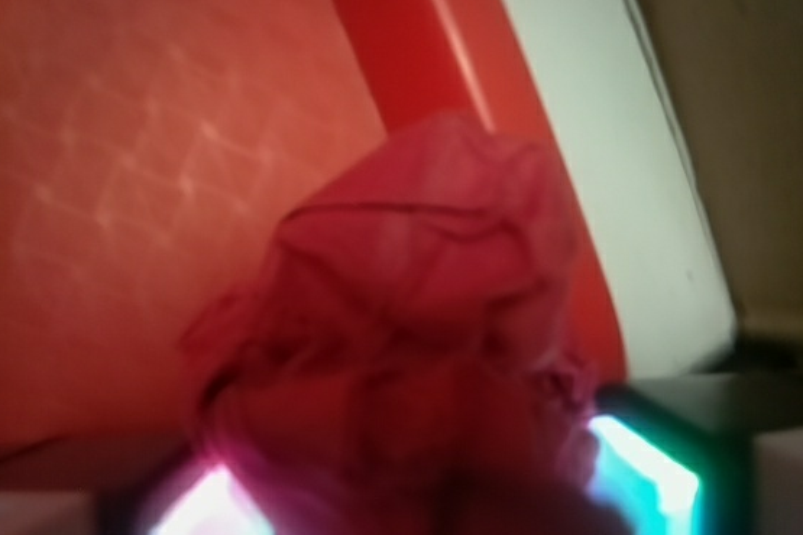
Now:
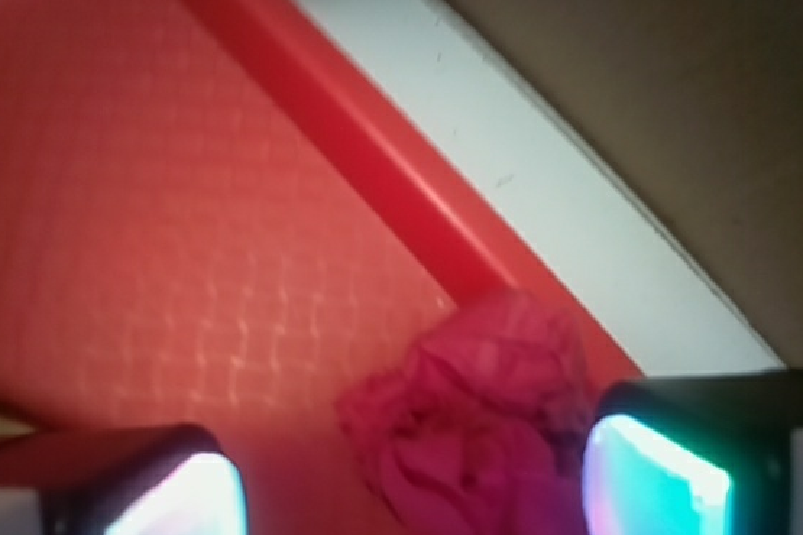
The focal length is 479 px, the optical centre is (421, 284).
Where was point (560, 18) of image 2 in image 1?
out of view
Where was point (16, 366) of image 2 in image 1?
out of view
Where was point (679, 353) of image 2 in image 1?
[601, 178]
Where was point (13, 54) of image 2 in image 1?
out of view
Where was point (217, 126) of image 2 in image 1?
out of view
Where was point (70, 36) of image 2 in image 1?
out of view
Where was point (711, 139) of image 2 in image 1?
out of view
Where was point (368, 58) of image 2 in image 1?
out of view
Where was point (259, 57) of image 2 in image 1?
out of view
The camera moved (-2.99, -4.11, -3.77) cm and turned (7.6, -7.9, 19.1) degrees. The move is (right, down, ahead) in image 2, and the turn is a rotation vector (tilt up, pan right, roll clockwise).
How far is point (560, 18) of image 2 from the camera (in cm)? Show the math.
In image 1: out of view, so can't triangulate
Depth ≈ 11.7 cm
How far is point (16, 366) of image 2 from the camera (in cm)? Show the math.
In image 1: out of view, so can't triangulate
Depth ≈ 9.7 cm
